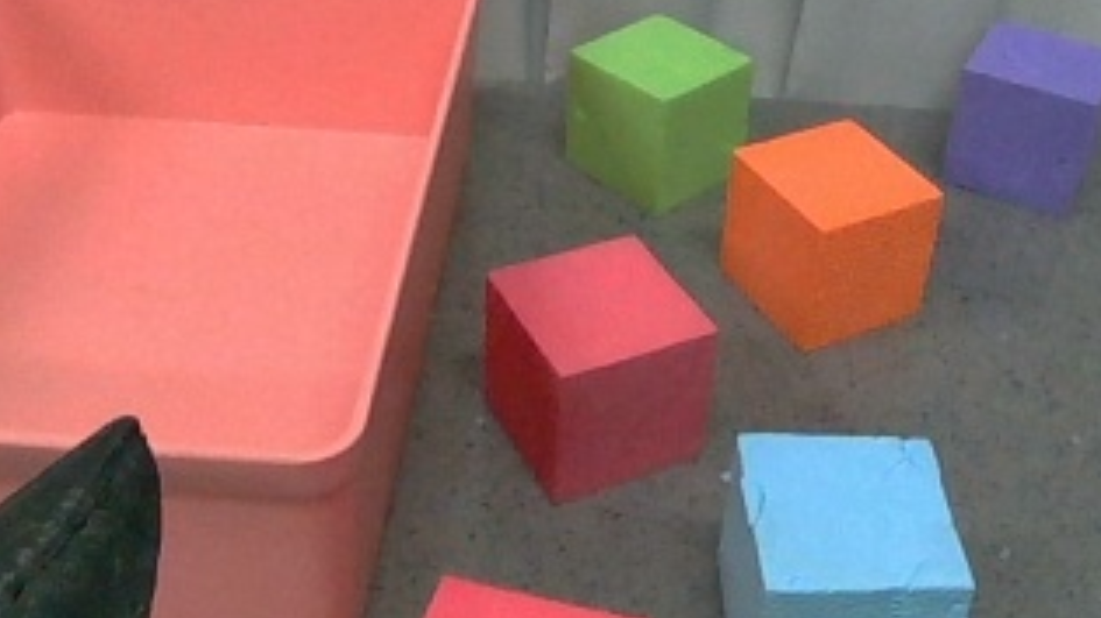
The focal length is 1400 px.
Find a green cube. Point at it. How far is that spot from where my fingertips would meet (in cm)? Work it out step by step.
Where the fingertips would meet: at (745, 473), depth ≈ 10.2 cm
Green cube: at (655, 92), depth ≈ 61.2 cm
Ahead = object depth - fingertip depth = 61.2 - 10.2 = 51.0 cm
Right of the fingertips ≈ 1.2 cm
Down from the fingertips ≈ -7.4 cm
Total distance = sqrt(ahead^2 + right^2 + down^2) = sqrt(51.0^2 + 1.2^2 + (-7.4)^2) = 51.5 cm
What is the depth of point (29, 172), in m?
0.630
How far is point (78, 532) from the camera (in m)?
0.084
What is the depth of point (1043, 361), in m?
0.565
